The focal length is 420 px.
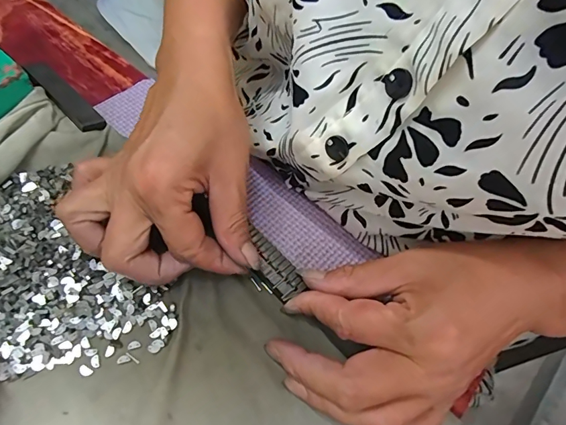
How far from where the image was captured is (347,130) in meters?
0.20

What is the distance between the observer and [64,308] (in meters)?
0.21

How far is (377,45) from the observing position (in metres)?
0.18

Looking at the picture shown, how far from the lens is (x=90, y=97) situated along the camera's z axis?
1.009 feet

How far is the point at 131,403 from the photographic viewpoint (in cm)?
19.6

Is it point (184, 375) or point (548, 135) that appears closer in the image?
point (548, 135)

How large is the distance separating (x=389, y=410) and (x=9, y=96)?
0.27 m

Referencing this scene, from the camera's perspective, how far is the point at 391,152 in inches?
7.56

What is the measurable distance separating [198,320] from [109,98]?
187mm

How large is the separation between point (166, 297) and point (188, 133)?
9.2 centimetres

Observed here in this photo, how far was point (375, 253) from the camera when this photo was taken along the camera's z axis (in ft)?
0.89

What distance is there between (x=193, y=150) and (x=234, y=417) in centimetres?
13.3

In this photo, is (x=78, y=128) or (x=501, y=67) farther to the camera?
(x=78, y=128)

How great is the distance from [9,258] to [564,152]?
0.835ft

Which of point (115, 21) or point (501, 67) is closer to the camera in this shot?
point (501, 67)

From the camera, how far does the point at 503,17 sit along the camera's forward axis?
0.15 meters

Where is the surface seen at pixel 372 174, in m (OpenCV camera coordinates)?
(0.042, -0.018, 0.204)

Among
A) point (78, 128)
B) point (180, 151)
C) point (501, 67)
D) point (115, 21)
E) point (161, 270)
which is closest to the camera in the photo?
point (501, 67)

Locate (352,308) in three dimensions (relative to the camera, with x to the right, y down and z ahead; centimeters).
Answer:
(3.3, 4.6, 20.4)

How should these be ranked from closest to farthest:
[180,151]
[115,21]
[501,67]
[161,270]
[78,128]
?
[501,67]
[180,151]
[161,270]
[78,128]
[115,21]

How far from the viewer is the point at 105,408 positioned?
0.633 ft

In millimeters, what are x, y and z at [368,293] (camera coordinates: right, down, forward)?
(44, 42, 221)

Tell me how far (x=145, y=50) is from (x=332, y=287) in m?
1.52
